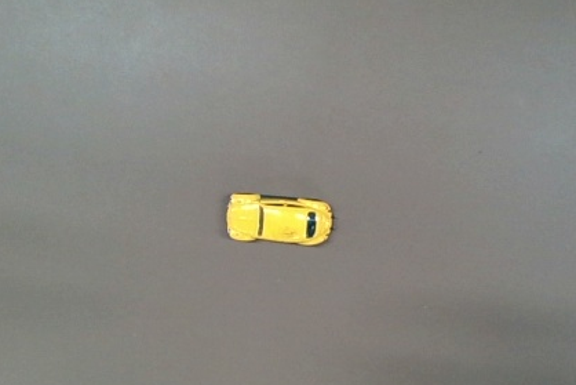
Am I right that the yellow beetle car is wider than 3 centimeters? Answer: Yes.
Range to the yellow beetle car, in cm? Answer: Around 52.1 centimeters.
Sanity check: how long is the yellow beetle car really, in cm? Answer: Around 10.6 centimeters.
